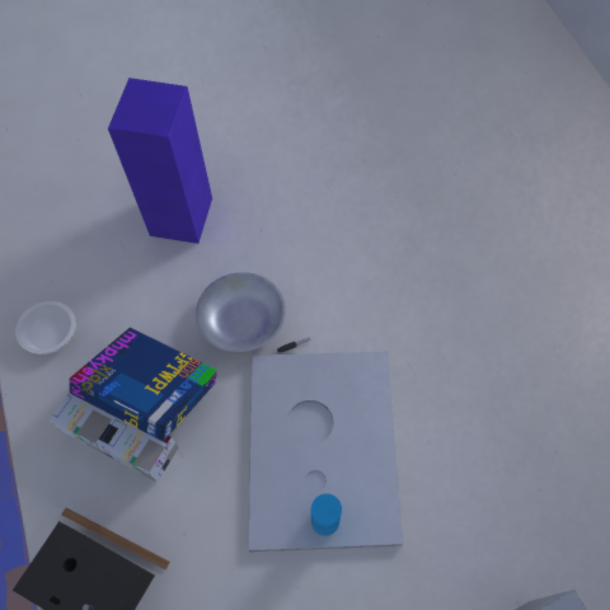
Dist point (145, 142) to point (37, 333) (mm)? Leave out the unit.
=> 260
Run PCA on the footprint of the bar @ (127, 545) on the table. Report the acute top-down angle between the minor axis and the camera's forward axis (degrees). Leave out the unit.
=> 26
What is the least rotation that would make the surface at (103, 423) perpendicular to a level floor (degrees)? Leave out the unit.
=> 90
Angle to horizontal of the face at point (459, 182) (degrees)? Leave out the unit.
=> 0
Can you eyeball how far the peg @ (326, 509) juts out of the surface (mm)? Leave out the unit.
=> 60
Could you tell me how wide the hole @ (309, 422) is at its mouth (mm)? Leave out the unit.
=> 50
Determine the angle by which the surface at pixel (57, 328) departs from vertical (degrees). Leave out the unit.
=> 90
